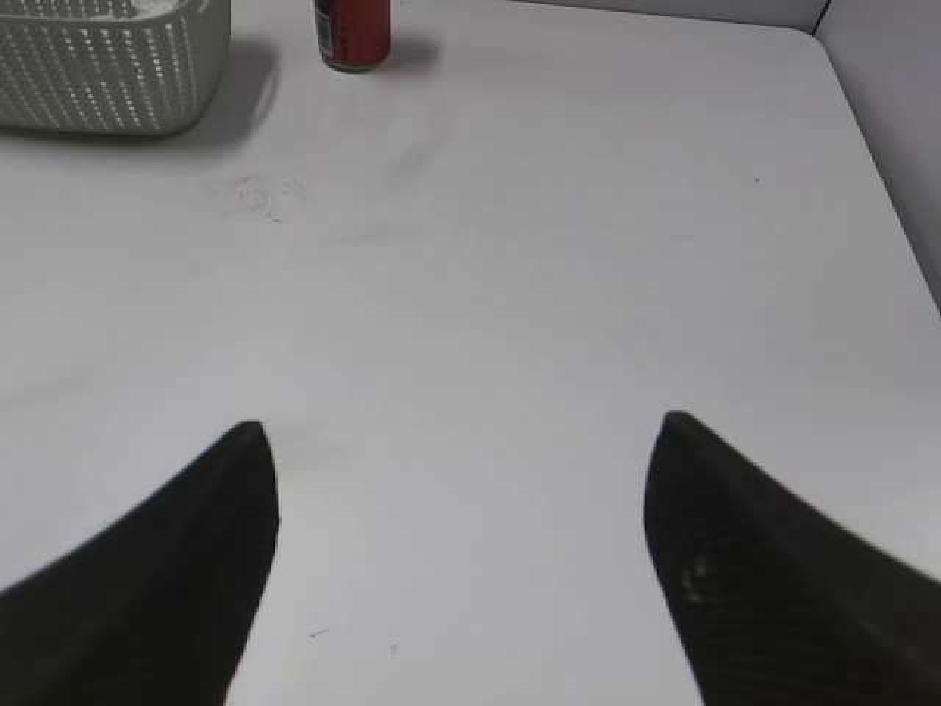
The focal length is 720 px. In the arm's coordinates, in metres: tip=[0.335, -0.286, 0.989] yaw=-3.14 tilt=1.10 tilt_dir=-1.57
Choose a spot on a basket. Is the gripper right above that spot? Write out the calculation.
Basket: at (99, 66)
Where the gripper would land: below the picture
Error right in the picture ≈ -0.205 m
Error up in the picture ≈ 0.329 m
Picture right, in the arm's axes = (cos(yaw), sin(yaw)) = (cos(-3.14), sin(-3.14)) = (-1.000, -0.002)
Picture up, in the arm's axes = (-sin(yaw), cos(yaw)) = (0.002, -1.000)
Move = error right * picture right + error up * picture up = -0.205 * (-1.000, -0.002) + 0.329 * (0.002, -1.000) = (0.206, -0.329) m
Goal = tip + move = (0.335, -0.286) + (0.206, -0.329) = (0.541, -0.615) m
Length of the move = sqrt(0.206^2 + (-0.329)^2) = 0.388 m
Lined up (within 0.02 m)? 0.388 >= 0.02, so no
